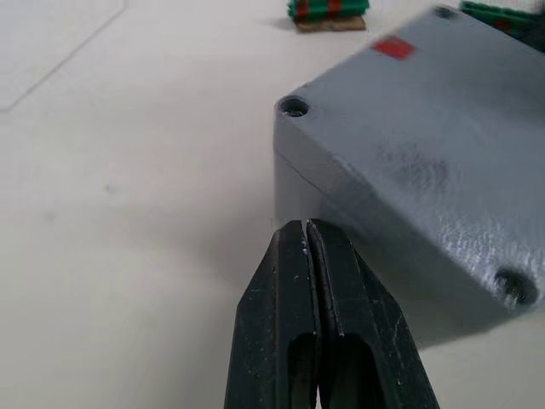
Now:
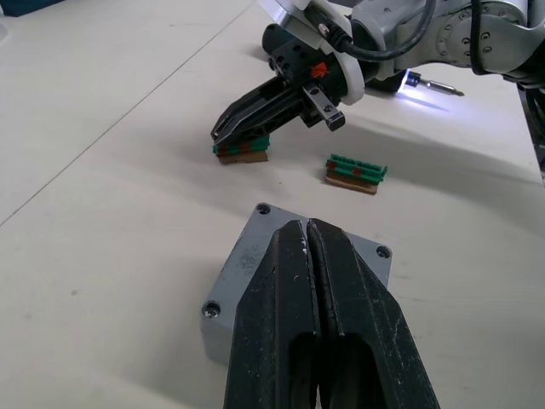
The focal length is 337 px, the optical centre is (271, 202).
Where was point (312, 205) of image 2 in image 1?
hidden
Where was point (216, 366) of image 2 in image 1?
hidden
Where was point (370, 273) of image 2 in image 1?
on the gripper
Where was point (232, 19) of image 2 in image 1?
out of view
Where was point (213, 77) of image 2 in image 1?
out of view
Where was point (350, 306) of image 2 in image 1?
on the gripper
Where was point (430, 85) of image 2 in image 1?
out of view
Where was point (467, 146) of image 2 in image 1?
out of view
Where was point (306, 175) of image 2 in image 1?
hidden
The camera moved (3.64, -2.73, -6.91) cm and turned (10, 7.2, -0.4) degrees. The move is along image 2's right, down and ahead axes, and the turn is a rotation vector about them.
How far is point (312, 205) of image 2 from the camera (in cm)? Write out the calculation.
Same point in image 1: hidden, so can't triangulate
Depth by eye ≈ 25.1 cm
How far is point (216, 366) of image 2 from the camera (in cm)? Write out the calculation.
Same point in image 1: hidden, so can't triangulate
Depth by eye ≈ 16.4 cm
